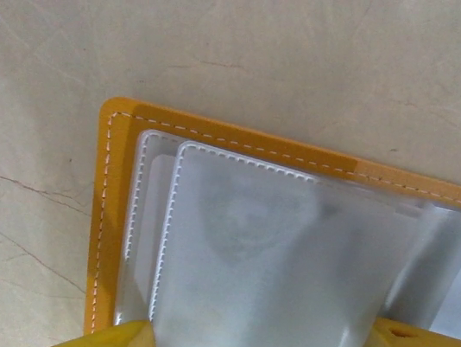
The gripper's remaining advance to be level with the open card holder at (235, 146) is 11 millimetres.
